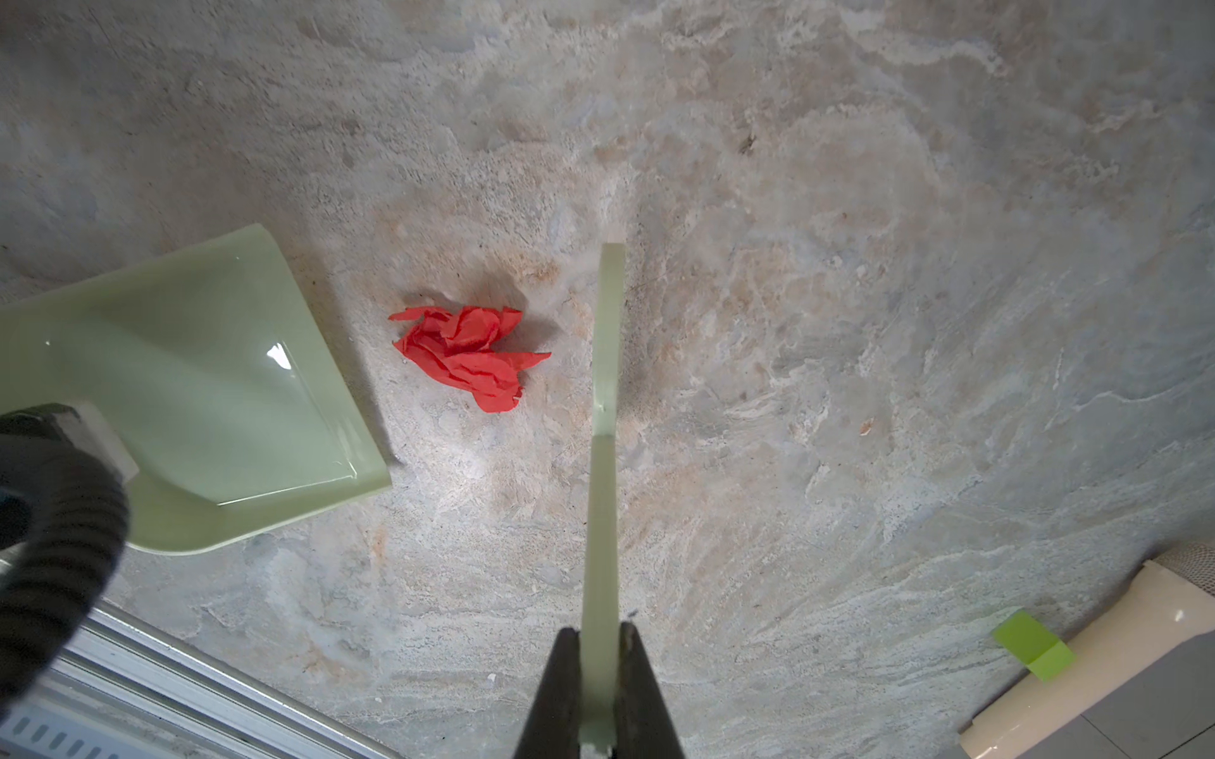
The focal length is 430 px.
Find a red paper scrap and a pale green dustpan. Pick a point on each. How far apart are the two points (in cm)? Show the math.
Red paper scrap: at (470, 355), depth ≈ 20.8 cm
Pale green dustpan: at (197, 367), depth ≈ 21.1 cm
Difference across the image ≈ 13.6 cm
Depth difference = 21.1 - 20.8 = 0.3 cm
Total distance = √(difference across the image² + depth difference²) = √(13.6² + 0.3²) = 13.6 cm
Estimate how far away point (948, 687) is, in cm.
36.9
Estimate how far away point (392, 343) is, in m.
0.23
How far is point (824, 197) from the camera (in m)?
0.22
